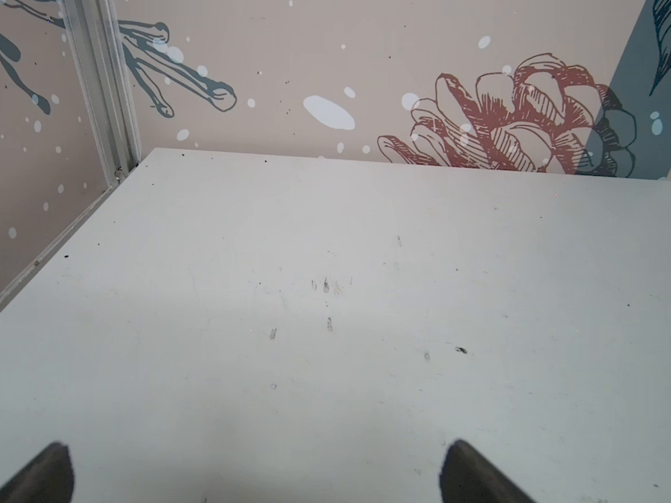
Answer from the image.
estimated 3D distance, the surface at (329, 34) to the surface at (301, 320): 11.9 inches
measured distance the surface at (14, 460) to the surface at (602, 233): 18.3 inches
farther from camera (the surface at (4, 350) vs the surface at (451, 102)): the surface at (451, 102)
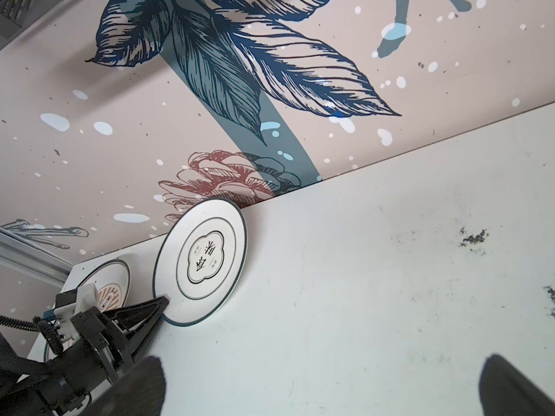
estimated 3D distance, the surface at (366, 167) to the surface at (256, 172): 6.7 inches
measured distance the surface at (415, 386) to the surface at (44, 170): 23.7 inches
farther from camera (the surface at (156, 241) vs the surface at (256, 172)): the surface at (156, 241)
